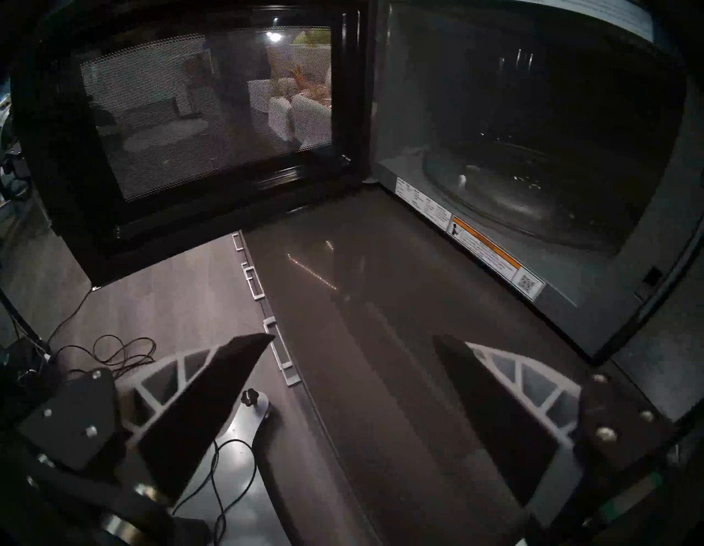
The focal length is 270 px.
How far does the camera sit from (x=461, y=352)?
0.304 feet

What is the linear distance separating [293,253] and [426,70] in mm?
341

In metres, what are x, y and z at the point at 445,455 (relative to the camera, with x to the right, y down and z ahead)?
(0.070, 0.136, 0.177)

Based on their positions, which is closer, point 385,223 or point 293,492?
point 385,223

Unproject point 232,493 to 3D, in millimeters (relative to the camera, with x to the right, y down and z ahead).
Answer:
(-351, 688, 689)

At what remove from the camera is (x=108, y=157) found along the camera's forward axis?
0.219m

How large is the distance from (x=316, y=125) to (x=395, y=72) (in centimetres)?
13.7

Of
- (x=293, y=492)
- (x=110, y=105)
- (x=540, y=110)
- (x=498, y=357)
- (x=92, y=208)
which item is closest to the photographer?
(x=498, y=357)

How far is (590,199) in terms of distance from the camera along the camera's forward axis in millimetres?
348

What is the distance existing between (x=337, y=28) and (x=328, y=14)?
22mm

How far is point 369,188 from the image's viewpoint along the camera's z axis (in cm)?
45.9

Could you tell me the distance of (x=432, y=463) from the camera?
6.82 inches

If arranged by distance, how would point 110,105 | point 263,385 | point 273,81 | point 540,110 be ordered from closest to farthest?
point 110,105 < point 273,81 < point 540,110 < point 263,385

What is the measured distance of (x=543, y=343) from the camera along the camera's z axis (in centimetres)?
24.4

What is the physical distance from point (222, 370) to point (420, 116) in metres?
0.469

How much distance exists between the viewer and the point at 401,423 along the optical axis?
19.5 centimetres

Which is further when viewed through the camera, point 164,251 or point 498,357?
point 164,251

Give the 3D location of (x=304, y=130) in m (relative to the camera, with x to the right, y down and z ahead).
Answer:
(-0.060, -0.188, 0.356)

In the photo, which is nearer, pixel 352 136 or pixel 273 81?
pixel 273 81

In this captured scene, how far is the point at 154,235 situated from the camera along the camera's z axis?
0.284 metres

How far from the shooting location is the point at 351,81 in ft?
1.126

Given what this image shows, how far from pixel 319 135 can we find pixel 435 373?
33.9 cm

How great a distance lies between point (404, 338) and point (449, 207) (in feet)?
0.607
